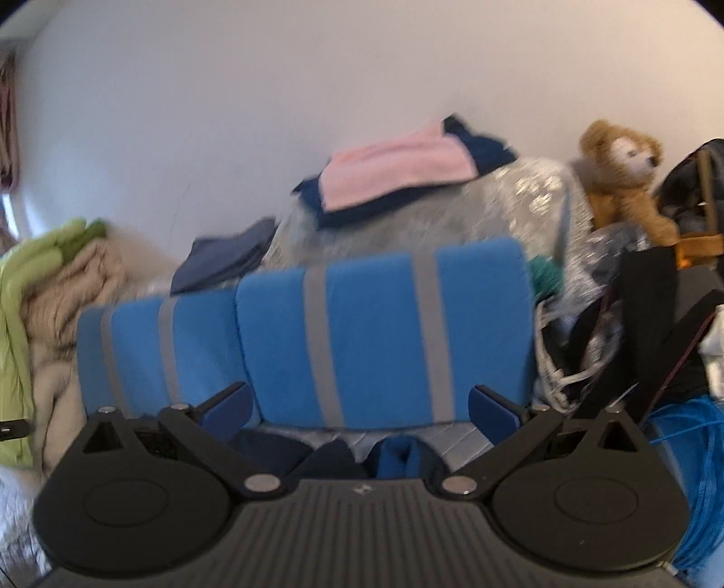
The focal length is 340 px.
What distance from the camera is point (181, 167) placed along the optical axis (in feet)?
2.70

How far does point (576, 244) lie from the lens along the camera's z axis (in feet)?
1.69

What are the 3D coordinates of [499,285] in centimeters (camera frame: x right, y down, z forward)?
(23.9, -3.7, 54.8)

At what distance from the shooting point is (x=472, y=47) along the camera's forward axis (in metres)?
0.60

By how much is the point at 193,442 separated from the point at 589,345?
573 mm

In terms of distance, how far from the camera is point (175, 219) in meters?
0.90

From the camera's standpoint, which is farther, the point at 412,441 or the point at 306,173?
the point at 306,173

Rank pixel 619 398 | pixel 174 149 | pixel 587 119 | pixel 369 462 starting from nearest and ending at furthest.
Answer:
pixel 619 398 < pixel 369 462 < pixel 587 119 < pixel 174 149

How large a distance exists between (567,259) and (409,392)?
38.0 centimetres

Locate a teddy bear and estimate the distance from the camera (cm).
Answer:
[625, 172], 53.5 cm

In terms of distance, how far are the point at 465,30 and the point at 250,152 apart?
64.0cm

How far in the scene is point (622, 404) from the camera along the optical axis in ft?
1.29

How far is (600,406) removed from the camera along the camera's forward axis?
1.399ft

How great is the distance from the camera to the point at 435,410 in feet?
1.99

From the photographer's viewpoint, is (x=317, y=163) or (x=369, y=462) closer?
(x=369, y=462)

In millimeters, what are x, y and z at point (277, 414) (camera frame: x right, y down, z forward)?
(-177, 226, 674)

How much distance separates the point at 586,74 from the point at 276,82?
0.82 meters

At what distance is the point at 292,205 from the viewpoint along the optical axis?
693 millimetres
